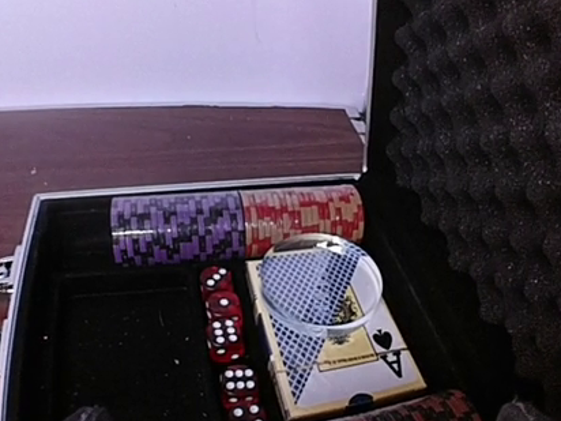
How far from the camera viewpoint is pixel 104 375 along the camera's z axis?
195 mm

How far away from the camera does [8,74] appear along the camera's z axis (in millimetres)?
383

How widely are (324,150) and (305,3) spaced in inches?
5.54

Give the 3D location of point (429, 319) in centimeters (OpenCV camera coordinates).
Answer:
(7.2, 5.3, 21.2)

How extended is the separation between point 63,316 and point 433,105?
21.1 centimetres

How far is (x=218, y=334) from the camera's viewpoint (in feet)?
0.69

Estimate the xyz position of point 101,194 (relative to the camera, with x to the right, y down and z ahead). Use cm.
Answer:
(-10.0, -0.9, 24.5)

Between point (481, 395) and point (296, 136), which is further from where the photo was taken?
point (296, 136)

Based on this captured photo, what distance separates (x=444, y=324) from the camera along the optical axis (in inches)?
8.13

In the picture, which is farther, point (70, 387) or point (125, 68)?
point (125, 68)

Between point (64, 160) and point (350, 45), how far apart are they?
11.06 inches

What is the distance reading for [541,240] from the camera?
15.4cm

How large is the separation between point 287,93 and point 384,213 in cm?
22.7

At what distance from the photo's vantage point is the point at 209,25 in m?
0.39

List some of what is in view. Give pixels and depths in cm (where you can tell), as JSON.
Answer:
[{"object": "clear disc", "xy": [324, 281]}, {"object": "boxed deck", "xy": [331, 360], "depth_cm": 19.9}, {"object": "metal case", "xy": [8, 349], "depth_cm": 17.0}]

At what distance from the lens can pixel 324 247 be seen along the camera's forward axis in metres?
0.24

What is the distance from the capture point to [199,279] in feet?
0.77

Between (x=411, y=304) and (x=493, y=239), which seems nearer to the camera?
(x=493, y=239)
